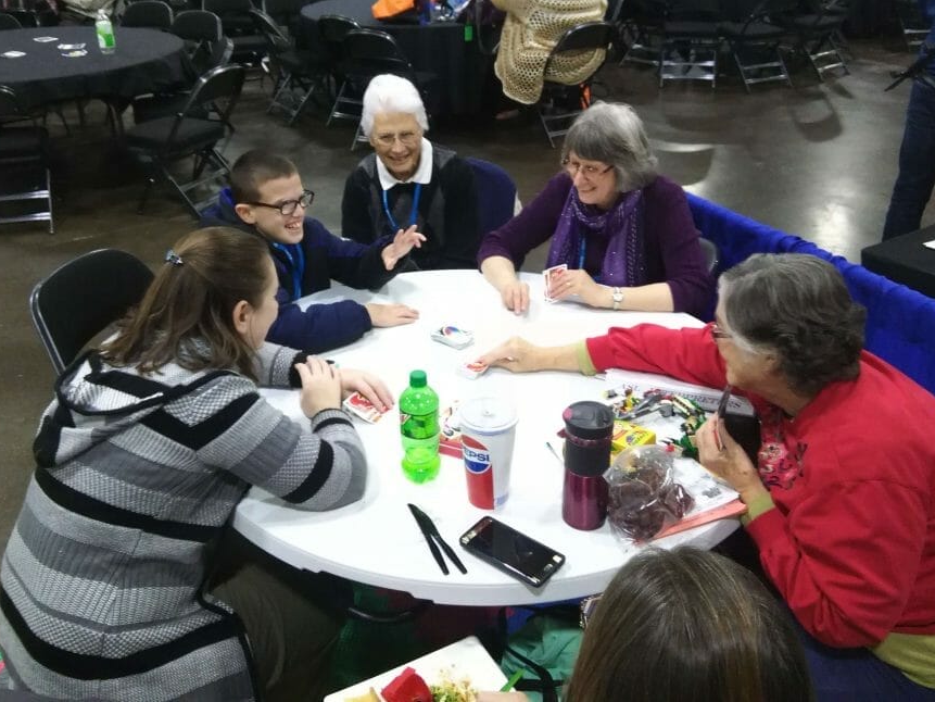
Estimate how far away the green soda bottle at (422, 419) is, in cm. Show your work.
Edge pixels: (418, 369), (421, 483)
Actual size parallel to the image plane ≈ 21.5 cm
Size in the image = √((421 − 418)² + (483 − 369)²) = 114 px
Focal length ≈ 830 px
Depth = focal length × actual size / size in the image = 830 × 21.5 / 114 = 156.5 cm
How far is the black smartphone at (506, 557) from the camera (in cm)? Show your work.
Edge pixels: (469, 527), (554, 575)
Actual size parallel to the image plane ≈ 16.3 cm
Size in the image = √((554 − 469)² + (575 − 527)²) = 98 px
Depth = focal length × actual size / size in the image = 830 × 16.3 / 98 = 138.1 cm
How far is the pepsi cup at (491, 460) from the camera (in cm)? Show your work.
Edge pixels: (487, 395), (487, 510)
Actual size parallel to the image plane ≈ 19.9 cm
Size in the image = 510 − 395 = 115 px
Depth = focal length × actual size / size in the image = 830 × 19.9 / 115 = 143.6 cm
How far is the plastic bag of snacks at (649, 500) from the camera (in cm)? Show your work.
Edge pixels: (648, 444), (647, 541)
Actual size parallel to the image plane ≈ 16.9 cm
Size in the image = √((648 − 647)² + (541 − 444)²) = 97 px
Depth = focal length × actual size / size in the image = 830 × 16.9 / 97 = 144.6 cm
